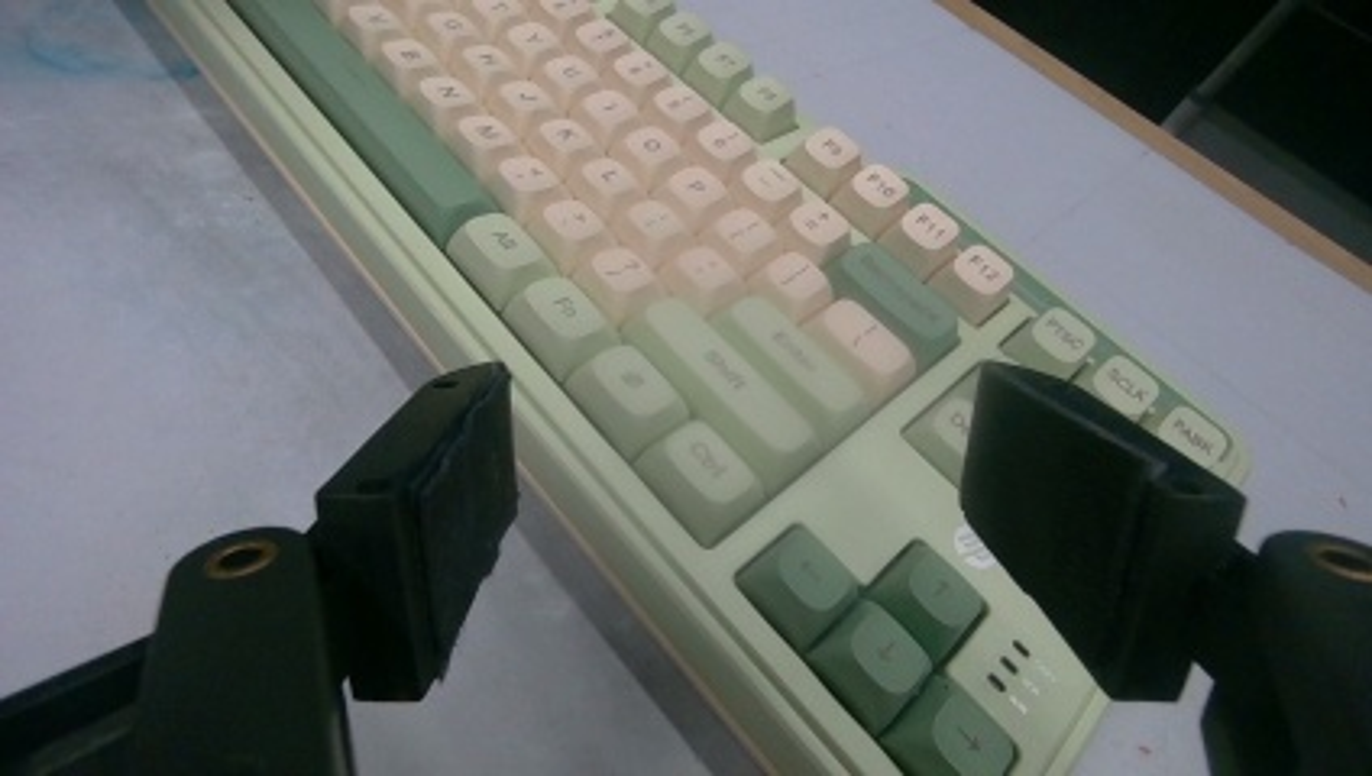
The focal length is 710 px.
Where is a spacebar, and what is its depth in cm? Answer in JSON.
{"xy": [441, 192], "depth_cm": 16.8}
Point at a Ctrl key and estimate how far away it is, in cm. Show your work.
Pixel: (697, 476)
Endpoints: (667, 438), (738, 522)
Apparent size = √((738 - 667)² + (522 - 438)²) = 110 px
True size ≈ 2.2 cm
Distance = focal length × true size / apparent size = 710 × 2.2 / 110 = 14.2 cm
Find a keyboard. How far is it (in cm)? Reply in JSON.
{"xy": [616, 231], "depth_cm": 17.9}
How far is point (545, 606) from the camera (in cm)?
14.4
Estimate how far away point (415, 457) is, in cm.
7.1
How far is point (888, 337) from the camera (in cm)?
17.2
